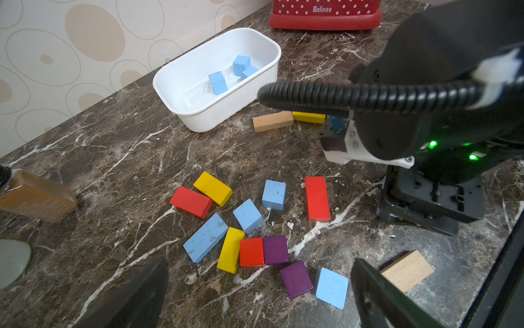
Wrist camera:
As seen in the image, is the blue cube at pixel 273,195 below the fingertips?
No.

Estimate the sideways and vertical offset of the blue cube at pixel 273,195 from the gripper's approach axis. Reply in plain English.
Aligning the claw with the blue cube at pixel 273,195 in the end effector's frame takes 1.9 cm right and 6.5 cm down.

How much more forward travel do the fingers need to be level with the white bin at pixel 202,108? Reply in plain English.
The approach-axis offset between the TCP and the white bin is 24.8 cm.

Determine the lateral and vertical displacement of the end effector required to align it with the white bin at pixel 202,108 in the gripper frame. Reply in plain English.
To center the white bin at pixel 202,108 on the tool axis, the gripper moves 9.5 cm left and 2.6 cm up.

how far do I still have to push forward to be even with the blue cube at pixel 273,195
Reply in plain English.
Projected onto the approach axis, the distance from the fingertips to the blue cube at pixel 273,195 comes to 14.7 cm.

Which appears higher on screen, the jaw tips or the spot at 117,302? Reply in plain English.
The jaw tips are higher in the picture.

